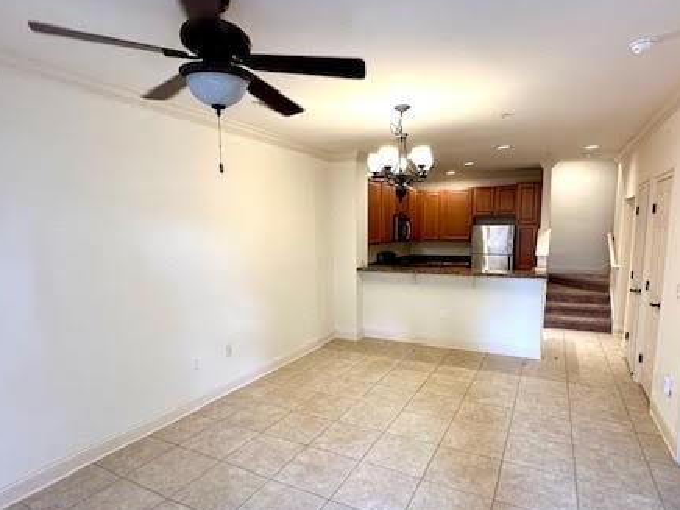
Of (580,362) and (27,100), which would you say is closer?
(27,100)

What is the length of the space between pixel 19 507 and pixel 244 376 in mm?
1955

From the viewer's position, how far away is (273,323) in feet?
14.2

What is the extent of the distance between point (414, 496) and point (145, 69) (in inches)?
118

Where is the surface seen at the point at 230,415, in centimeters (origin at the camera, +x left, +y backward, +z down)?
(92, -327, 136)

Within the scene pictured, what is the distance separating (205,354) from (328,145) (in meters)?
2.74

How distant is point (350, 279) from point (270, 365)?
1.67 metres

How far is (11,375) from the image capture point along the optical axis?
2.25 metres

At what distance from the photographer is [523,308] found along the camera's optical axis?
4661 millimetres

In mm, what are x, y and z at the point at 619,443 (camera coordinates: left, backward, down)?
(-1995, -2766, 1355)

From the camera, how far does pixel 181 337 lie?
3.27 metres

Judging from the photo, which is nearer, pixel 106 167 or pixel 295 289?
pixel 106 167

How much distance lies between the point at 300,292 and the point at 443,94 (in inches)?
107

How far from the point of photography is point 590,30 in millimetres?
2048

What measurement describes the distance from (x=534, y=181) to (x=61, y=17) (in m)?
6.92

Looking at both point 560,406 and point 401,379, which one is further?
point 401,379

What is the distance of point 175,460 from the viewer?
104 inches

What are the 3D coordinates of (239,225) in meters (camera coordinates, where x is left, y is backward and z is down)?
(0.96, -3.84, -0.26)

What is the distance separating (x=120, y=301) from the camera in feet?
9.29

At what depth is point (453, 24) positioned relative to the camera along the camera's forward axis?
1.97 metres

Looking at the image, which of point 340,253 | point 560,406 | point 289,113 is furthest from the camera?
point 340,253

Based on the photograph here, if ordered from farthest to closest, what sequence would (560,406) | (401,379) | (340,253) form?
(340,253) > (401,379) > (560,406)

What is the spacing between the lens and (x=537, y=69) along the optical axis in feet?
8.31
